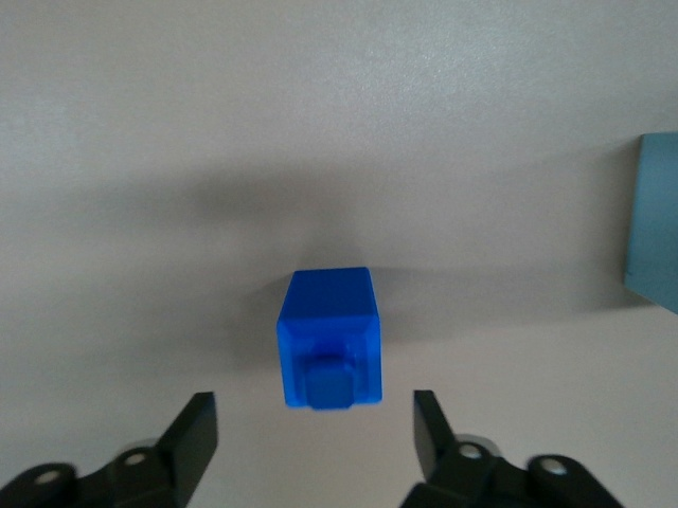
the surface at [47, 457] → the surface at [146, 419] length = 7.9 centimetres.
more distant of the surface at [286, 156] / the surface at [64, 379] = The surface at [64, 379].
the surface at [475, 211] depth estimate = 23.4 centimetres.
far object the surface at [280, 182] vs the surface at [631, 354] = The surface at [631, 354].
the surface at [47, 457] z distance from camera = 28.1 centimetres.
